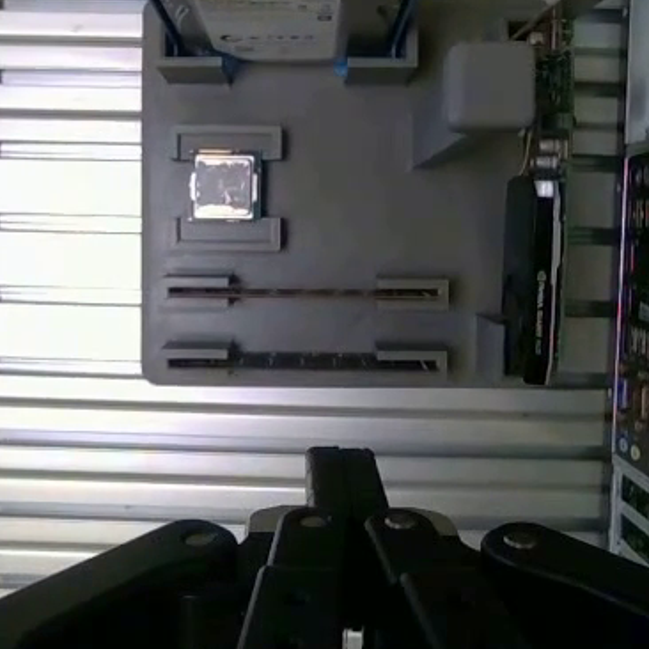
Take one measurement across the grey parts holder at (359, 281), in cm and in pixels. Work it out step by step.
Real size ≈ 16.2 cm
Edge pixels: (341, 77), (341, 383)
Size in pixels = 383 − 77 = 306 px
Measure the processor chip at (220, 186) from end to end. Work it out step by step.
Real size ≈ 3.4 cm
Edge pixels: (190, 186), (258, 186)
Size in pixels = 258 − 190 = 68 px
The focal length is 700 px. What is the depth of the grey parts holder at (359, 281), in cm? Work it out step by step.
Distance = focal length × real size / size in pixels = 700 × 16.2 / 306 = 37.1 cm
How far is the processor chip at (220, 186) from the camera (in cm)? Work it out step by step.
Distance = focal length × real size / size in pixels = 700 × 3.4 / 68 = 35.0 cm
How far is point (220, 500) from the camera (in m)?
0.381
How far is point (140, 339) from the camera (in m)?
0.373
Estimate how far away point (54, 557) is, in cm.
38.4
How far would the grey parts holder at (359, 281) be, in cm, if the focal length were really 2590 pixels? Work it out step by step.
Distance = focal length × real size / size in pixels = 2590 × 16.2 / 306 = 137.1 cm
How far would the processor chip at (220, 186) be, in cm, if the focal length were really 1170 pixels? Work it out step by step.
Distance = focal length × real size / size in pixels = 1170 × 3.4 / 68 = 58.5 cm
